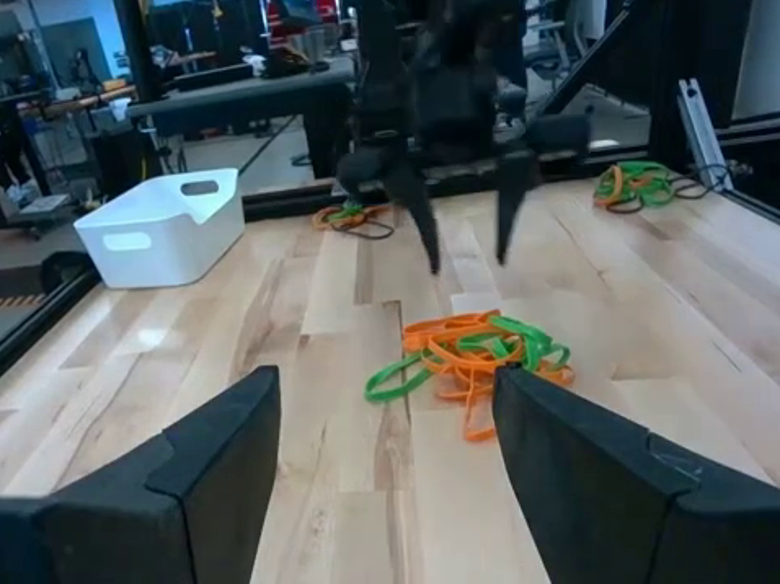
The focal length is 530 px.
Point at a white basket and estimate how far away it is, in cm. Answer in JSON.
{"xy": [160, 234], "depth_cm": 55.2}
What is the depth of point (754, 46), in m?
3.806
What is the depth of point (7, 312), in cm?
288.5
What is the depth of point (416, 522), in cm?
27.0
